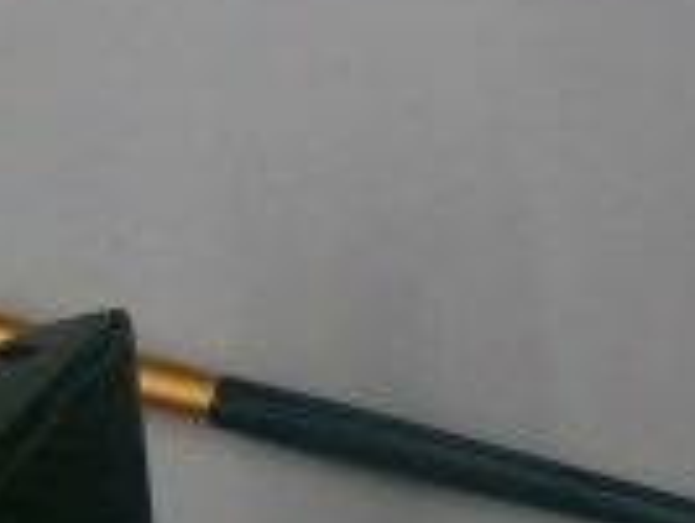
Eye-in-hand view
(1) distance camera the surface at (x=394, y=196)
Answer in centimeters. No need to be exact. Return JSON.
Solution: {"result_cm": 17}
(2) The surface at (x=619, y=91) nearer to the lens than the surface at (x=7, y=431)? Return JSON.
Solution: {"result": false}
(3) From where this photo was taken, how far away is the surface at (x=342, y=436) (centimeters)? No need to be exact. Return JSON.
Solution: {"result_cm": 16}
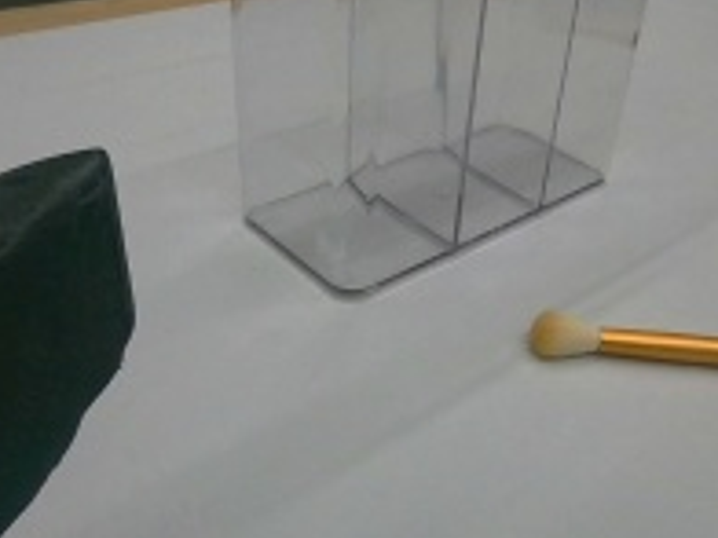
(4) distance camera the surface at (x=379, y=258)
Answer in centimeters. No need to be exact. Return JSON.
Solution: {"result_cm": 23}
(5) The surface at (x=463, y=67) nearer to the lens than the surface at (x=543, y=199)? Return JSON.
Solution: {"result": true}
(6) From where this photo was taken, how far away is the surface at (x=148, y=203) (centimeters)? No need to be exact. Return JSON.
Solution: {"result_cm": 27}
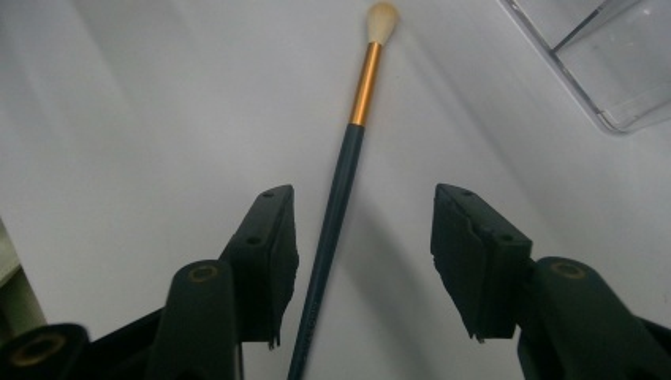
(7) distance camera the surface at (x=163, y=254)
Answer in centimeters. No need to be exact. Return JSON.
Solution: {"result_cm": 15}
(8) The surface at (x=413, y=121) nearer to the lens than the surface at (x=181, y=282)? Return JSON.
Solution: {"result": false}
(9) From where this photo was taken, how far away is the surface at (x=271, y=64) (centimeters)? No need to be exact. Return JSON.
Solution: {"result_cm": 15}
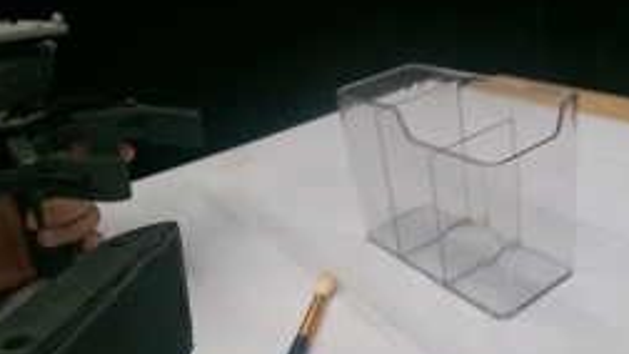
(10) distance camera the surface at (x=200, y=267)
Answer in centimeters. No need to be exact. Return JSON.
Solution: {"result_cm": 37}
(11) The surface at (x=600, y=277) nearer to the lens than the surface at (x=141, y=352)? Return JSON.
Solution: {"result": false}
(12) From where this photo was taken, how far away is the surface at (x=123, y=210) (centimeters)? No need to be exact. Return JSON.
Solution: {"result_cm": 48}
